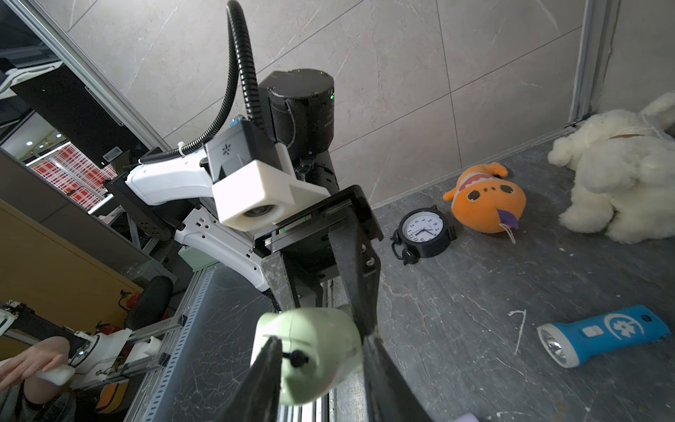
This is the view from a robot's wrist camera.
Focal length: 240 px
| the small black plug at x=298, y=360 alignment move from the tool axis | left by 1cm, down by 0cm |
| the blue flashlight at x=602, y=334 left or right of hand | right |
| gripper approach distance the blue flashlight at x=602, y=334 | 14cm |
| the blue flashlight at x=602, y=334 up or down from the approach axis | down |
